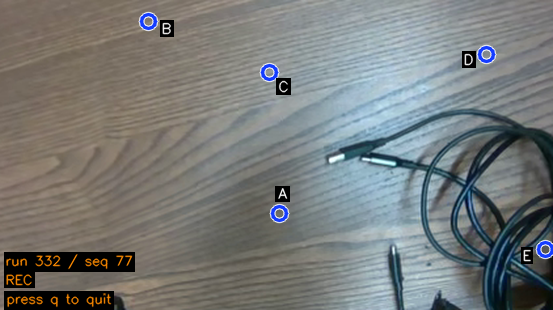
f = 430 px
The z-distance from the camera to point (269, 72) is 37 cm.
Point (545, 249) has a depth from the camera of 34 cm.
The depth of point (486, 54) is 35 cm.
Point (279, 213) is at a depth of 36 cm.
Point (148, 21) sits 38 cm from the camera.
